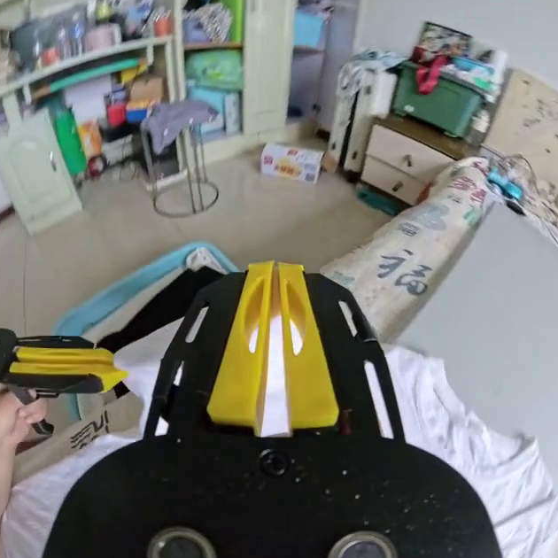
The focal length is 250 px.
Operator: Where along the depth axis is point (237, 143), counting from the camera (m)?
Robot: 1.86 metres.
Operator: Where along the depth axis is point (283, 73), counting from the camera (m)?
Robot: 1.62 metres.
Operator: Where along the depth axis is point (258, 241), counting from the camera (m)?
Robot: 1.28 metres.
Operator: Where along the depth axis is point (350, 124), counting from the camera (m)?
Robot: 1.45 metres.
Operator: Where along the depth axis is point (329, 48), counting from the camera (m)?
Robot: 1.62 metres.
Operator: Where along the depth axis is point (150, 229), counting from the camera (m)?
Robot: 1.28 metres.
